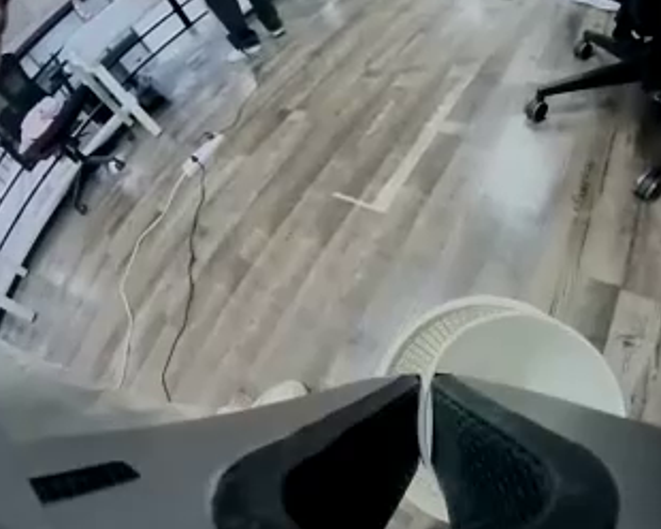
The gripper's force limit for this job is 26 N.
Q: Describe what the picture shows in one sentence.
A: A gripper holds the rim of a white bin above a wood-look floor, with office chairs, cables and a person's legs in the background.
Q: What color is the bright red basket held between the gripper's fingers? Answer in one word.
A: White
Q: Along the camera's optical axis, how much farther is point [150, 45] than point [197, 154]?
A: ~881mm
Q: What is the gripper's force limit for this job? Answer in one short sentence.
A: The gripper's force limit is 26 N.
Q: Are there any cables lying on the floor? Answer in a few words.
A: Yes, there are cables.
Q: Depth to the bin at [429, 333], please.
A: ~425mm
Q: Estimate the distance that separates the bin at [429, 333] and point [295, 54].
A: ~1752mm
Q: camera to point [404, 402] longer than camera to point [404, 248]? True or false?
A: False
